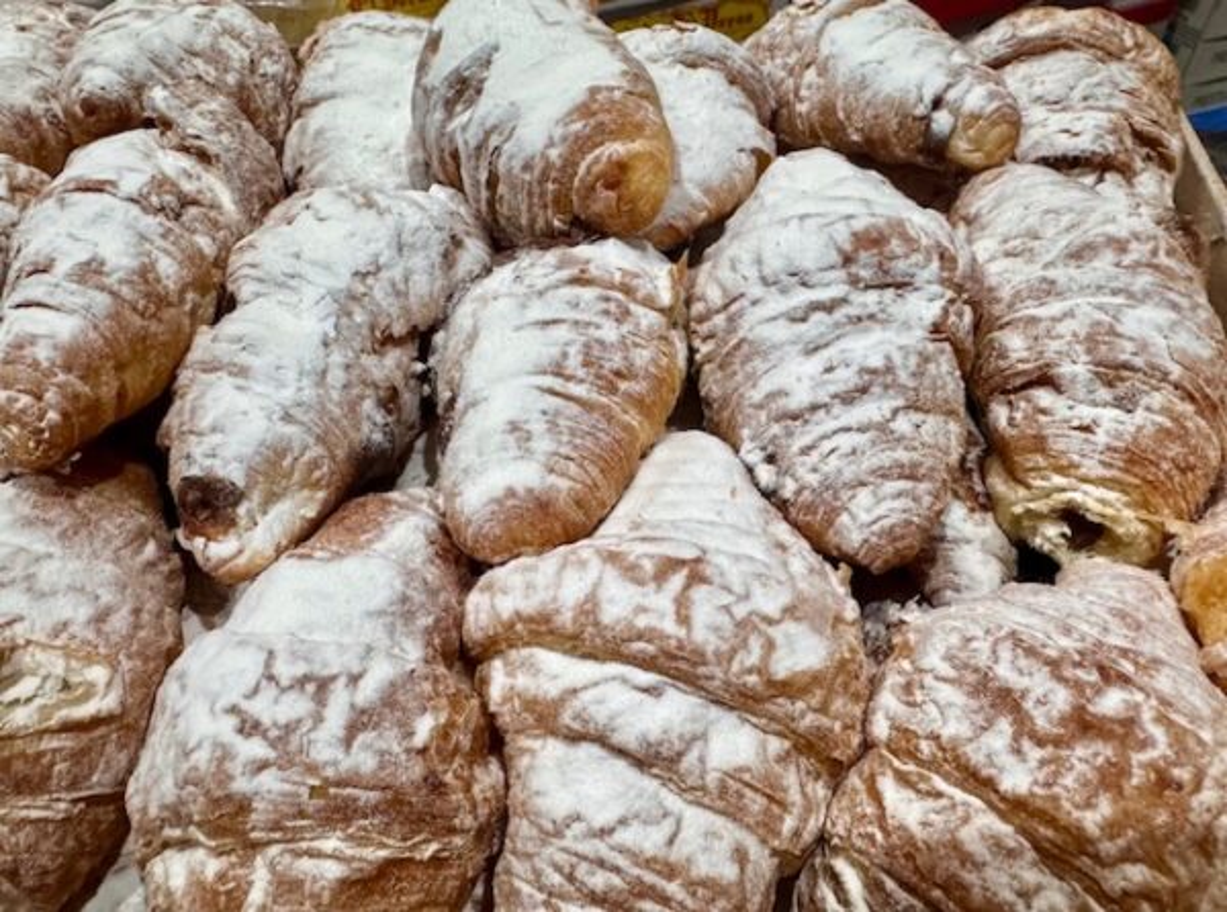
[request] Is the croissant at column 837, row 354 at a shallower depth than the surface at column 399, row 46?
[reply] Yes
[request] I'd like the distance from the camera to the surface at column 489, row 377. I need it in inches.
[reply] 18.0
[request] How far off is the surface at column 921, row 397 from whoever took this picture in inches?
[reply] 18.2
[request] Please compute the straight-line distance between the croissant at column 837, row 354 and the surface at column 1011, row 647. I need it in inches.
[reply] 4.1
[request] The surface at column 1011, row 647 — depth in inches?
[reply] 16.0
